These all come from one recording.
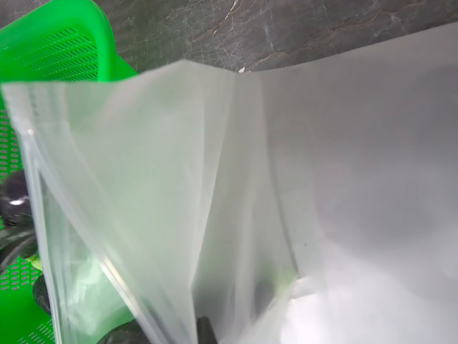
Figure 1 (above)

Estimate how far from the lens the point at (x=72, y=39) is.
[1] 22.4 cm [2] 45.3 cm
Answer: 1
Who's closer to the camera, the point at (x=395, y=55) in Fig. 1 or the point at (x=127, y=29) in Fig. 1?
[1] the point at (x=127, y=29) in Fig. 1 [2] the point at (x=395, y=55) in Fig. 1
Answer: 2
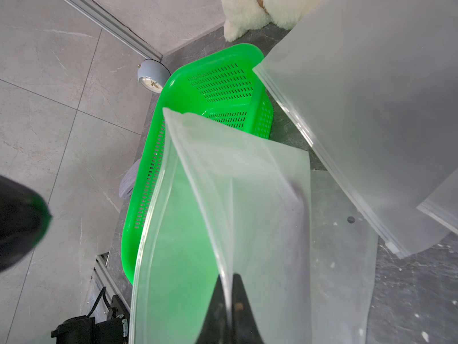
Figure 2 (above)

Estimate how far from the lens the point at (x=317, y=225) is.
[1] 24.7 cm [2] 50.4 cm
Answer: 1
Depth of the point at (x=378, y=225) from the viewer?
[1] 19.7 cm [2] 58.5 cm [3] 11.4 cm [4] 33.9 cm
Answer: 1
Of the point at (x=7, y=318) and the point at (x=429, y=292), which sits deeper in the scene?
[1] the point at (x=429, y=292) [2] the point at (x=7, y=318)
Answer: 2
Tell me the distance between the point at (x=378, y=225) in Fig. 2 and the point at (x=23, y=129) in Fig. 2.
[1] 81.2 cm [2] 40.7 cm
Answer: 1
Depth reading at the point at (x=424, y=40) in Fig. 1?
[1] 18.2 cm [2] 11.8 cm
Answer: 1
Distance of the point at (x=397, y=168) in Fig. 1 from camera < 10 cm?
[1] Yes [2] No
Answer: 2
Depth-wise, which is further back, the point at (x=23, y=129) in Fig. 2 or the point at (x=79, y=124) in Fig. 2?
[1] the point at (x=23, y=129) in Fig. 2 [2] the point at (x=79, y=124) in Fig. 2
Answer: 2
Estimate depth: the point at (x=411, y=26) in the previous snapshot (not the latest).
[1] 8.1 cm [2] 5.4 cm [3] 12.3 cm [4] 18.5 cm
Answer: 4
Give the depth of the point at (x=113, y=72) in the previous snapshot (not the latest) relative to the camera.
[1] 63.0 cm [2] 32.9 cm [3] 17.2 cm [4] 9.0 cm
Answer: 3
